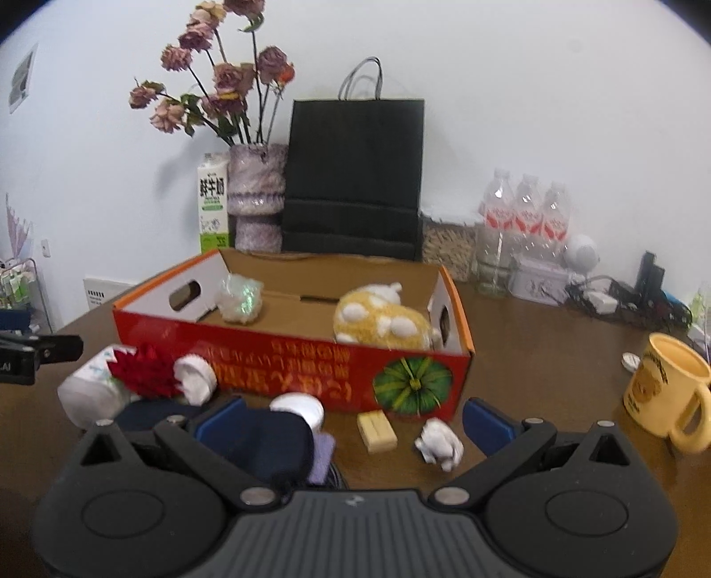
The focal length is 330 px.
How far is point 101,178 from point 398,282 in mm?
1067

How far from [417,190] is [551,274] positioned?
0.911 ft

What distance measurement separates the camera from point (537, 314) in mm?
477

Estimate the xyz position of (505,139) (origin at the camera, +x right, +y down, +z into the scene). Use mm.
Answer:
(297, -362, 538)

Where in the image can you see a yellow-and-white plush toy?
[381, 324]

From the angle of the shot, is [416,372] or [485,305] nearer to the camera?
[416,372]

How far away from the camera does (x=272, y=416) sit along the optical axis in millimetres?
198

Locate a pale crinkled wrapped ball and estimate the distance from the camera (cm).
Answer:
(240, 298), 36.5 cm

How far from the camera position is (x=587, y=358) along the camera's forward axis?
356mm

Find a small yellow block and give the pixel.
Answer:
(377,430)

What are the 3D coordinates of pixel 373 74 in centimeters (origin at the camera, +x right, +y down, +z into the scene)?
(3.5, -50.6, 54.2)

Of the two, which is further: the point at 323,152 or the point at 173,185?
the point at 173,185

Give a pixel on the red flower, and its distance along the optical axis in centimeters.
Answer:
[145, 371], 19.8 centimeters

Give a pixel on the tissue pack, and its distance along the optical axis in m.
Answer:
(90, 395), 0.193 m

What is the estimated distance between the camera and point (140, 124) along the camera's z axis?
688 millimetres

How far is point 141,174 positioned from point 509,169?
38.17 inches

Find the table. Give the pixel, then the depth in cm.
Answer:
[533, 337], 40.5 cm

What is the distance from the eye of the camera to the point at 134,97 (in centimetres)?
45.1

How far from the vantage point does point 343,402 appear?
0.26 meters

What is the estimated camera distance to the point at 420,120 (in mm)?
467

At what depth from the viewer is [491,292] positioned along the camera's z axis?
53.2 cm

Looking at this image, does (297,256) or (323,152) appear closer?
(297,256)

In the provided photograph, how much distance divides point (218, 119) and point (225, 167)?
0.362 feet
